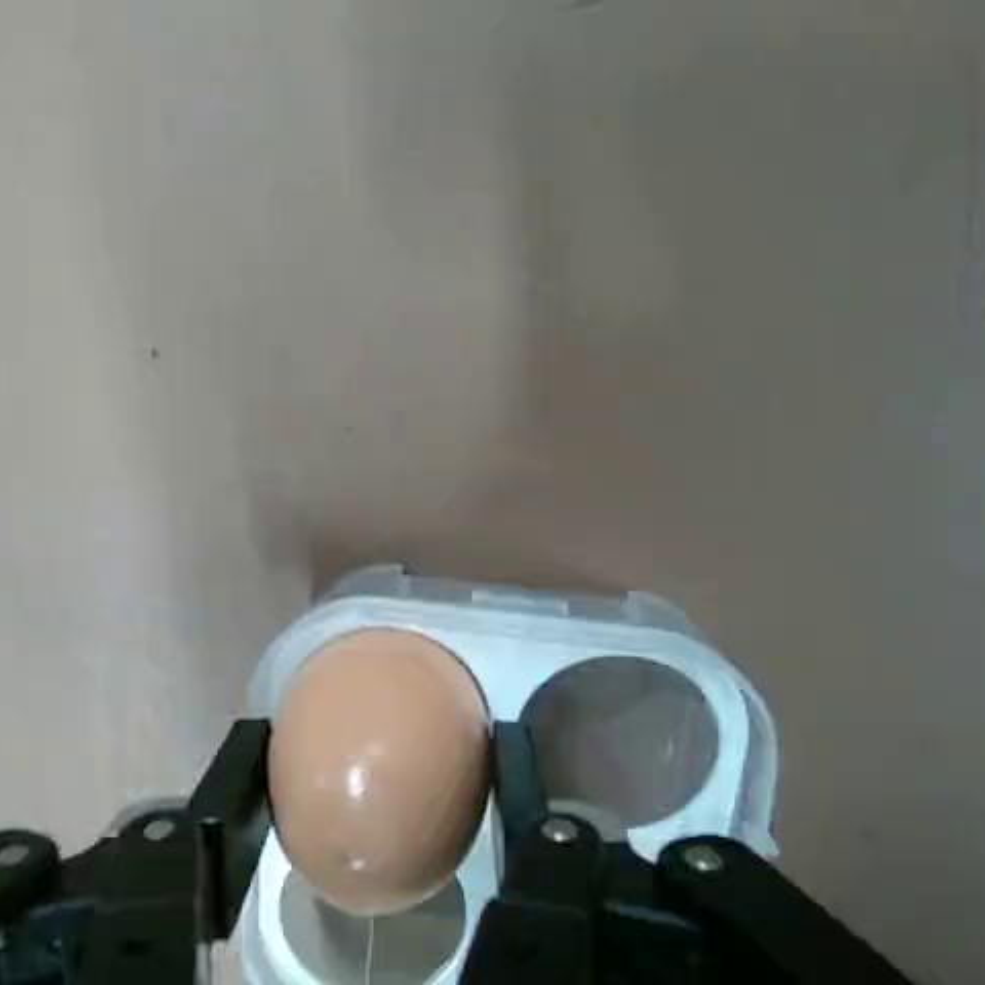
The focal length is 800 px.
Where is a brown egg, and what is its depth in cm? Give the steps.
Position in the image: (374, 760)
Opposite edges: (379, 628), (379, 914)
Size in pixels = 914 − 628 = 286 px
Real size ≈ 4.9 cm
Distance from the camera = focal length × real size / size in pixels = 800 × 4.9 / 286 = 13.7 cm
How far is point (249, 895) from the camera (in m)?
0.180
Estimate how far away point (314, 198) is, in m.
0.171
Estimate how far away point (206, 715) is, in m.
0.196
